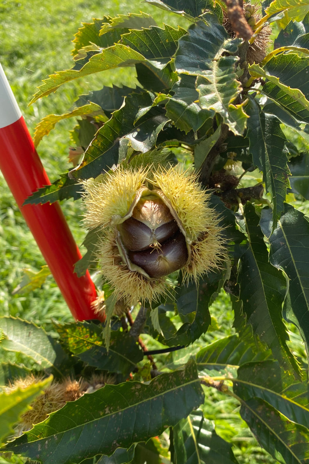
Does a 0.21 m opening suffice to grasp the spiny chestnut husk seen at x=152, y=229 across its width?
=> Yes.
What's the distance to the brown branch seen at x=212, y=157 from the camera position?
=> That's 0.373 m.
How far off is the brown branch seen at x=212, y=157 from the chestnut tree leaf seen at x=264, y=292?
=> approx 0.093 m
